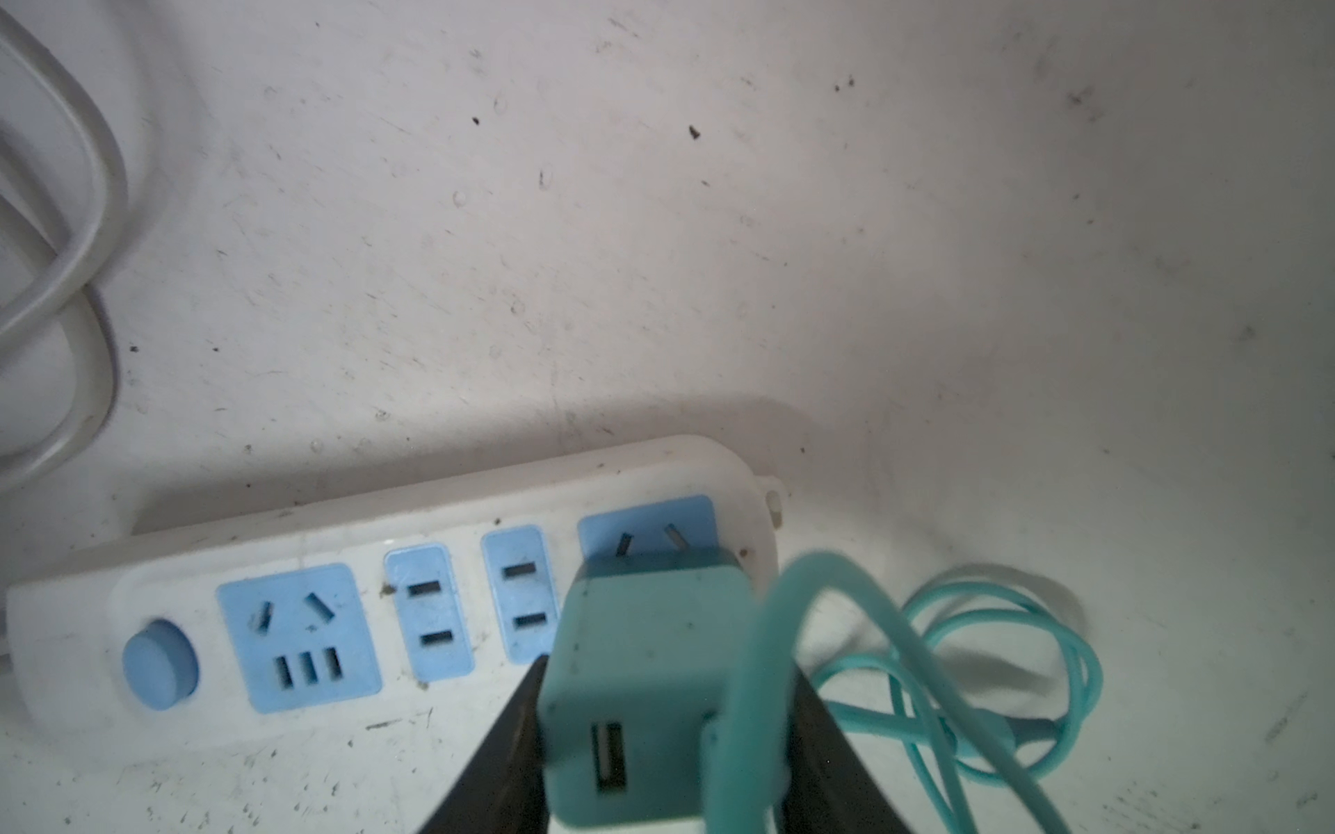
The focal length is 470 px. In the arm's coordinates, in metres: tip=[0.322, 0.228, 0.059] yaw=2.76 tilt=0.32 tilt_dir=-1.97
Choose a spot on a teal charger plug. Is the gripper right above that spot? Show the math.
Teal charger plug: at (656, 615)
Going straight down, the gripper lands at: (660, 677)
Gap right in the picture ≈ -0.001 m
Gap up in the picture ≈ 0.014 m
Picture right, in the arm's axes = (cos(yaw), sin(yaw)) = (cos(2.76), sin(2.76)) = (-0.928, 0.372)
Picture up, in the arm's axes = (-sin(yaw), cos(yaw)) = (-0.372, -0.928)
Move = gap right * picture right + gap up * picture up = -0.001 * (-0.928, 0.372) + 0.014 * (-0.372, -0.928) = (-0.004, -0.013) m
Goal = tip + move = (0.322, 0.228) + (-0.004, -0.013) = (0.318, 0.215) m
Distance to move = sqrt((-0.004)^2 + (-0.013)^2) = 0.014 m
Lined up (within 0.02 m)? 0.014 < 0.02, so yes
